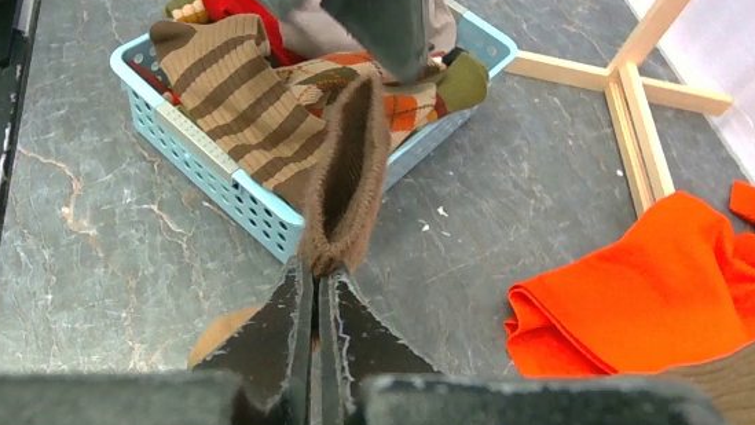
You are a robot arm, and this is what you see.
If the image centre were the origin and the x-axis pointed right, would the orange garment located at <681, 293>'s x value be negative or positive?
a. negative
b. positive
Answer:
b
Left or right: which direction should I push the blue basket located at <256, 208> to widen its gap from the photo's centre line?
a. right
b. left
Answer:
b
